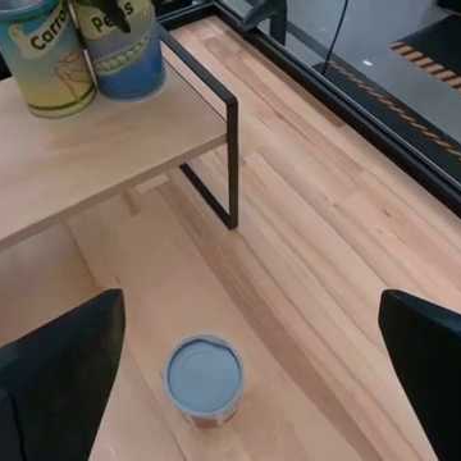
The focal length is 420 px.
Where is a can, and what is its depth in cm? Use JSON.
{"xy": [31, 24], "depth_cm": 31.5}
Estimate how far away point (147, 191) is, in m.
0.519
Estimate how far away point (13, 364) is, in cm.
6.6
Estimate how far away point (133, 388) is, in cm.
38.3
